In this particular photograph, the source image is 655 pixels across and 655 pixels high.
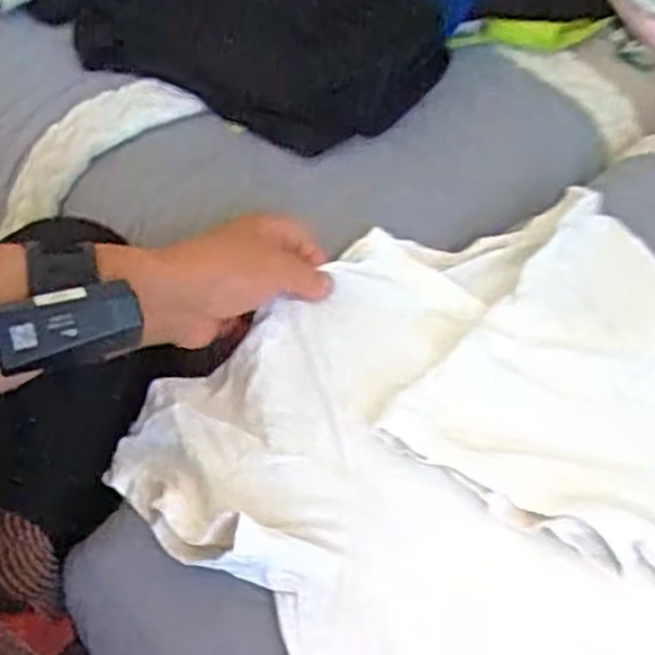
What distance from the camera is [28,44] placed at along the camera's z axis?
26.89 inches

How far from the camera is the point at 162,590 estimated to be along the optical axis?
1.329 feet

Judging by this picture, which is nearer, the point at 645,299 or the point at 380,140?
the point at 645,299

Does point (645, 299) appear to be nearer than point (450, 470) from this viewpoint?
No

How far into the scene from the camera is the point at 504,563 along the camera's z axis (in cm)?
41.9

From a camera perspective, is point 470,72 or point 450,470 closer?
point 450,470

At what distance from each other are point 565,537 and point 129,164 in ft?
1.281

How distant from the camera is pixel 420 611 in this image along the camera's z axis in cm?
39.7

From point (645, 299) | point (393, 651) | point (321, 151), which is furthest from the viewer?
point (321, 151)

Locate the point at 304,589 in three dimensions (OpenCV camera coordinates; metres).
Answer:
(-0.010, 0.121, 0.391)

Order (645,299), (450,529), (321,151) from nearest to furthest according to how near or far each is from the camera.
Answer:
(450,529) < (645,299) < (321,151)

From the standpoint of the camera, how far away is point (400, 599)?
398 mm

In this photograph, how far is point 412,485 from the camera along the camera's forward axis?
1.434 feet

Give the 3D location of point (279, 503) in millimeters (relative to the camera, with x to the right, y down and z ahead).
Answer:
(-24, 87, 420)

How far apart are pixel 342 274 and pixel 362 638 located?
0.230 m

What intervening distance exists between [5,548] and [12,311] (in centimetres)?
12.4

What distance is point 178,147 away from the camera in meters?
0.626

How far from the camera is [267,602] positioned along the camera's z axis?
1.284 ft

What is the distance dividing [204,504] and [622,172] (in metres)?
0.422

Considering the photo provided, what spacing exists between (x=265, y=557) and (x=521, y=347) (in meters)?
0.206

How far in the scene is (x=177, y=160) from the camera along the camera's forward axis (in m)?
0.621

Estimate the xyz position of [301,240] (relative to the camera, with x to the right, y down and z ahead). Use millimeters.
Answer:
(-17, -52, 529)

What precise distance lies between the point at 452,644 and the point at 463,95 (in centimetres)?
43.2
